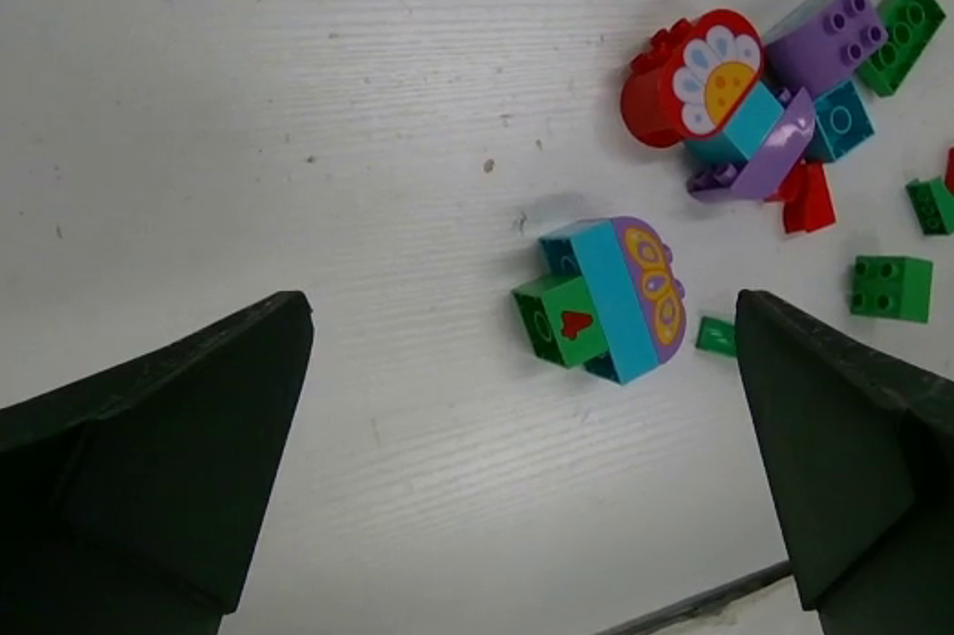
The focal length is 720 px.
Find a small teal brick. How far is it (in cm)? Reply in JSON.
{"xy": [746, 130], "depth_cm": 31.1}
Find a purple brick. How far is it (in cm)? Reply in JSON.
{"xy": [815, 48], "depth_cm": 32.2}
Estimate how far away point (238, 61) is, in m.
0.26
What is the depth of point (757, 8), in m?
0.35
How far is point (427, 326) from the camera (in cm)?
28.6
